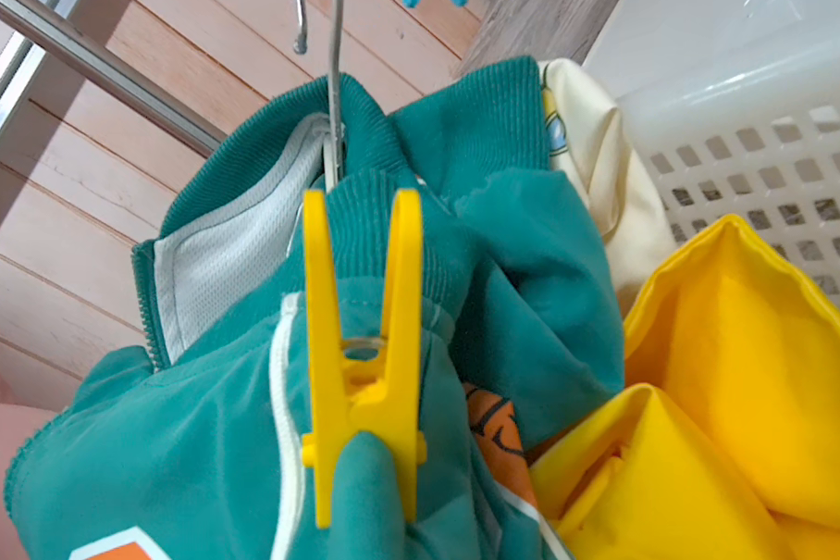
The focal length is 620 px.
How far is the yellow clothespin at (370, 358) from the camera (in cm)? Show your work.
Real span ≈ 1.7 cm
Edges: (309, 359), (420, 358)
Span in pixels = sqrt((420 - 309)^2 + (359 - 358)^2) = 111 px
Distance from the camera = focal length * real span / span in pixels = 620 * 1.7 / 111 = 9.5 cm
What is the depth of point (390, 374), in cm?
9.3
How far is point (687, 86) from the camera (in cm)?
18.4
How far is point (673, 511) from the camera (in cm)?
15.5
